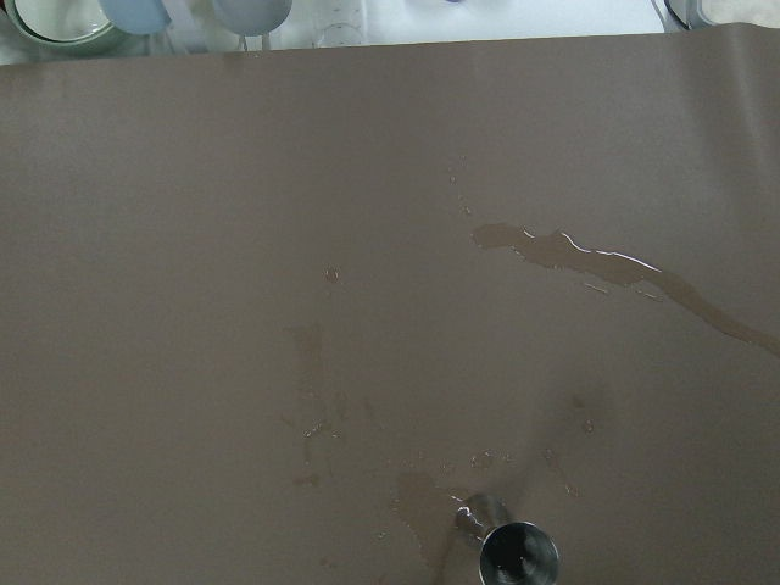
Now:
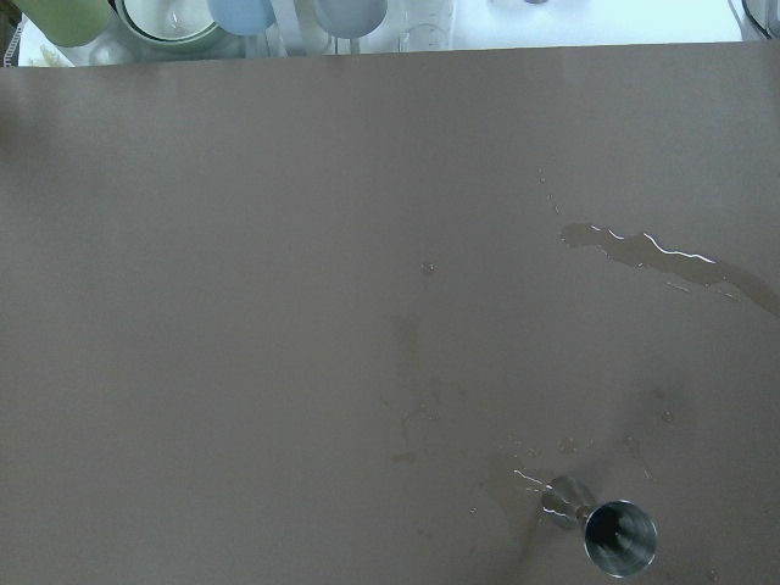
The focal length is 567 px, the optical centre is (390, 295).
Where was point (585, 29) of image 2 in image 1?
[506, 27]
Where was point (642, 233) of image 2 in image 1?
[558, 232]
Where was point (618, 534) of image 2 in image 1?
[523, 558]
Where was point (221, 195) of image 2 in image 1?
[108, 201]
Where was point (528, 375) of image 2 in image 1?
[439, 387]
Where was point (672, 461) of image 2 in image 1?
[593, 473]
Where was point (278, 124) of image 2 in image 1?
[171, 125]
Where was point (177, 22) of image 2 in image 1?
[77, 23]
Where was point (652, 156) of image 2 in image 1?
[567, 152]
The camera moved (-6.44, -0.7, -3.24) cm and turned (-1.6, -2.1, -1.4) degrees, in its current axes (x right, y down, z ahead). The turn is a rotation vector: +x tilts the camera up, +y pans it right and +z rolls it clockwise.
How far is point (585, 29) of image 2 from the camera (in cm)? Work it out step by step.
Match in image 1: (506, 27)
Lens distortion: small
Without the rotation = (506, 27) rotated by (1.6, 2.1, 1.4) degrees = (536, 8)
Parallax in x = 536 − 585 = -49 px
Pixels from centre = 536 − 390 = 146 px
Depth = (focal length × move right − pixels from centre × move ahead) / parallax = (567 × (-6.44) − 146 × (-3.24)) / (-49) = (-3651.48 − (-473.04)) / (-49) = -3178.44 / (-49) = 64.9 cm
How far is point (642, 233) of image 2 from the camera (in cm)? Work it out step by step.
Match in image 1: (558, 232)
Lens distortion: small
Without the rotation = (558, 232) rotated by (1.6, 2.1, 1.4) degrees = (583, 220)
Parallax in x = 583 − 642 = -59 px
Pixels from centre = 583 − 390 = 193 px
Depth = (focal length × move right − pixels from centre × move ahead) / parallax = (567 × (-6.44) − 193 × (-3.24)) / (-59) = (-3651.48 − (-625.32)) / (-59) = -3026.16 / (-59) = 51.3 cm
